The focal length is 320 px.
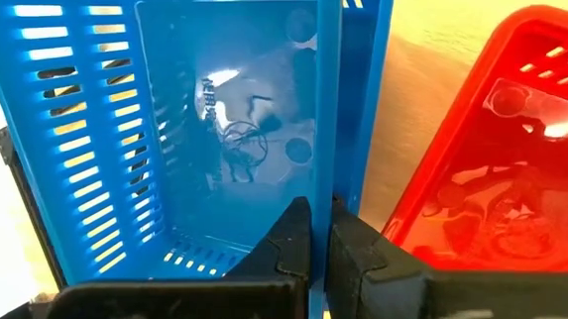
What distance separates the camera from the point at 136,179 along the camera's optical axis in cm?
20.2

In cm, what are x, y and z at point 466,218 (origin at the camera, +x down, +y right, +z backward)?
(3.2, 10.0, -17.6)

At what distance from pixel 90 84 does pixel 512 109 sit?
0.216 metres

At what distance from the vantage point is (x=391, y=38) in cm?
16.7

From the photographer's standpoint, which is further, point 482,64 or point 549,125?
point 549,125

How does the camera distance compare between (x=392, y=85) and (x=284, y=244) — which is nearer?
(x=284, y=244)

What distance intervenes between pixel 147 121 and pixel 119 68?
0.035m

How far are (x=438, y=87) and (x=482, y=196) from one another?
0.063m

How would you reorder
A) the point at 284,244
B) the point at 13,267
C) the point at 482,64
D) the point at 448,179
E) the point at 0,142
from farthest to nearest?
the point at 13,267, the point at 0,142, the point at 448,179, the point at 482,64, the point at 284,244

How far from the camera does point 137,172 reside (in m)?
0.202

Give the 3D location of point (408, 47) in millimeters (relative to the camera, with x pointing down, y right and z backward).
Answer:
(-58, 64, -165)

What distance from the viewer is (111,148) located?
0.608 feet

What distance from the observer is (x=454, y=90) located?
0.161 m

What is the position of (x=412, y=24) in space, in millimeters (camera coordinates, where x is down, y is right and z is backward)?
(-69, 66, -162)

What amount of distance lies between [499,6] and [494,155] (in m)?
0.071

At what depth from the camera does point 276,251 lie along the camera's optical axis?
0.068 m

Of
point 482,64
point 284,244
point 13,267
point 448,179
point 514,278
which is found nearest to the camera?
point 514,278

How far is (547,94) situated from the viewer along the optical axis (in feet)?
0.485

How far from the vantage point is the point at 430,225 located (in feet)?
0.602

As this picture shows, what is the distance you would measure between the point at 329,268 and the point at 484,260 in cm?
13.9

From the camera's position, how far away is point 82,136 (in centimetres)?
17.0

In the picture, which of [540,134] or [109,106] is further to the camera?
[109,106]

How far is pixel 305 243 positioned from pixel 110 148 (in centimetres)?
15.6
